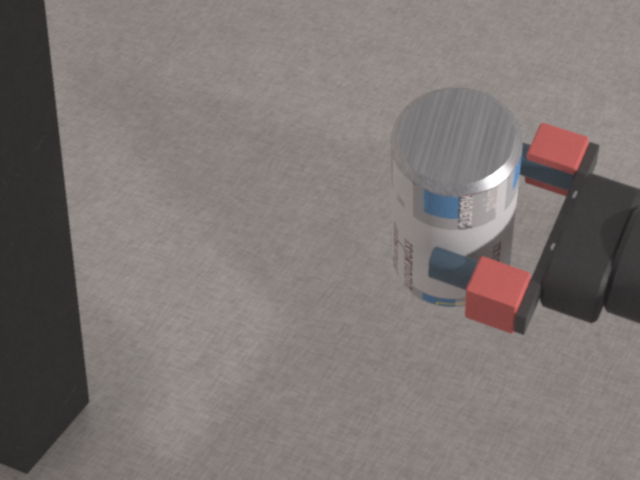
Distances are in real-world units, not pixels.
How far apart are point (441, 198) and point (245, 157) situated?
1.59 metres

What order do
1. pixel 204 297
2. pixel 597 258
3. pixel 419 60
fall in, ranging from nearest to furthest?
pixel 597 258 → pixel 204 297 → pixel 419 60

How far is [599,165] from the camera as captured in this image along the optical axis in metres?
2.40

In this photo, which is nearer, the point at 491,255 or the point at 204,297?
the point at 491,255

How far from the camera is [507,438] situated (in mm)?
1975

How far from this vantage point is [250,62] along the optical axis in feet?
8.54

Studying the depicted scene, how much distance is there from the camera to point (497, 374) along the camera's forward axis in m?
2.06

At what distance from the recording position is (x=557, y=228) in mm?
866

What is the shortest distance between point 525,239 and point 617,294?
1.43 metres

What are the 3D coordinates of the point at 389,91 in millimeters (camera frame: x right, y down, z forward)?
(106, -226, 2543)

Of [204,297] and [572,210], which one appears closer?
[572,210]

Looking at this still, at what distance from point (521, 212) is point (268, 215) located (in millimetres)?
350

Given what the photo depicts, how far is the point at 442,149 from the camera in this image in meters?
0.83

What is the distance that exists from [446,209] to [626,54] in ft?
6.11

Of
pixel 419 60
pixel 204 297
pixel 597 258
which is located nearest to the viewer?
pixel 597 258

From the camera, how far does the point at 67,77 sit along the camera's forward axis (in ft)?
8.42

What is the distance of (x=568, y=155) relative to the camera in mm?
882

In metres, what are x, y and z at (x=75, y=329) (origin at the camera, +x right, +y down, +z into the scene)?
(-0.282, 0.103, 1.925)

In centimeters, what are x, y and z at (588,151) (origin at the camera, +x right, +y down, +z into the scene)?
(14.3, -4.7, 89.0)

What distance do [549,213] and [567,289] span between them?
1482 millimetres

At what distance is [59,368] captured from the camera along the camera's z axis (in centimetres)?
191.6

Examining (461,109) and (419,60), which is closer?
(461,109)

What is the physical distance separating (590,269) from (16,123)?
96.0cm
